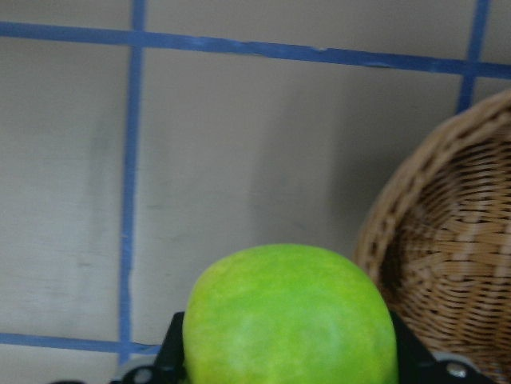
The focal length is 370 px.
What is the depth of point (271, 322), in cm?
15.0
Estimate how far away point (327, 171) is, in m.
0.27
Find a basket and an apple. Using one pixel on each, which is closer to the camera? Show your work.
Basket: pixel (433, 246), depth ≈ 26.9 cm
Apple: pixel (279, 314), depth ≈ 15.1 cm
Comparison: 15.1 < 26.9
Closer to the camera: apple
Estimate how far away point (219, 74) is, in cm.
26.0
